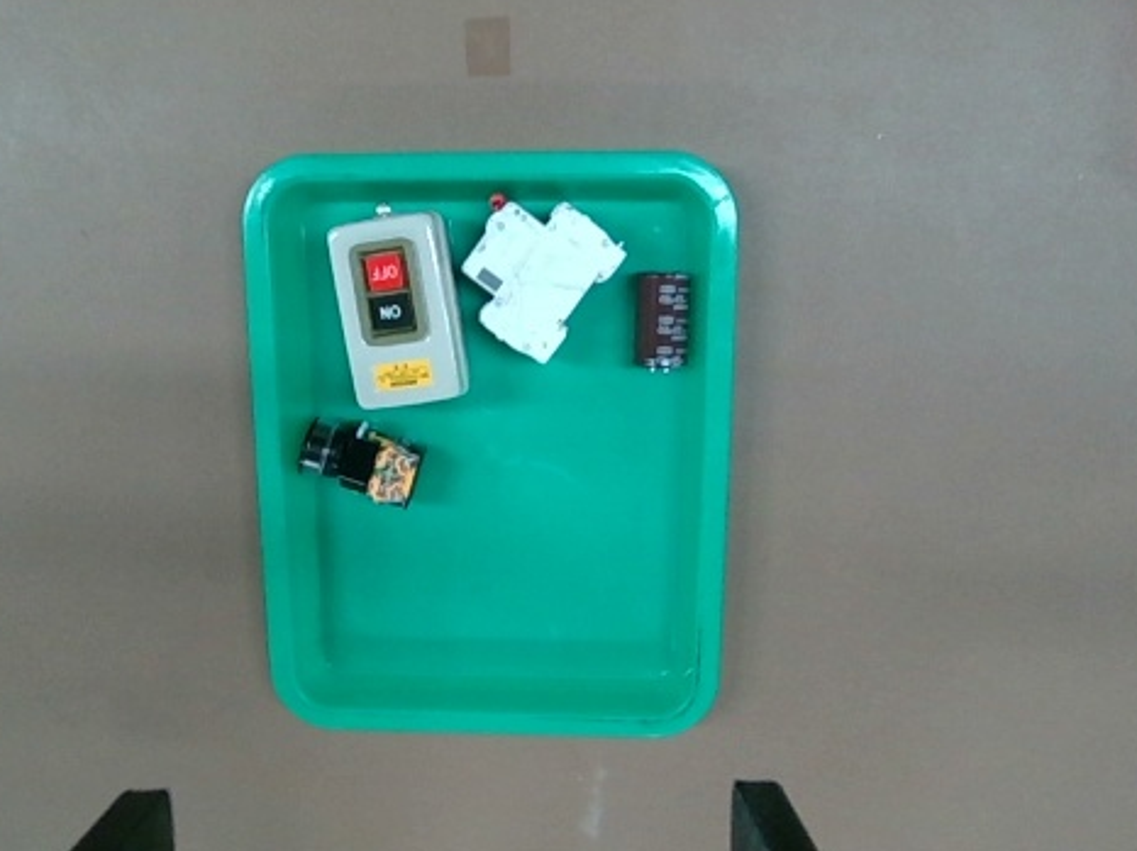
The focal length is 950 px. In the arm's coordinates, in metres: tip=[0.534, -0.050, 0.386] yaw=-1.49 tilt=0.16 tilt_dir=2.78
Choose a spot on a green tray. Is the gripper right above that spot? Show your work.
Green tray: pixel (540, 596)
Spot straight below the gripper: (545, 399)
Gap right in the picture ≈ -0.005 m
Gap up in the picture ≈ -0.120 m
Picture right, in the arm's axes = (cos(yaw), sin(yaw)) = (cos(-1.49), sin(-1.49)) = (0.081, -0.997)
Picture up, in the arm's axes = (-sin(yaw), cos(yaw)) = (0.997, 0.081)
Move = gap right × picture right + gap up × picture up = -0.005 × (0.081, -0.997) + (-0.120) × (0.997, 0.081) = (-0.120, -0.005) m
Target = tip + move = (0.534, -0.050) + (-0.120, -0.005) = (0.414, -0.055) m
Length of the move = √((-0.120)² + (-0.005)²) = 0.120 m
Lined up (within 0.02 m)? 0.120 ≥ 0.02, so no
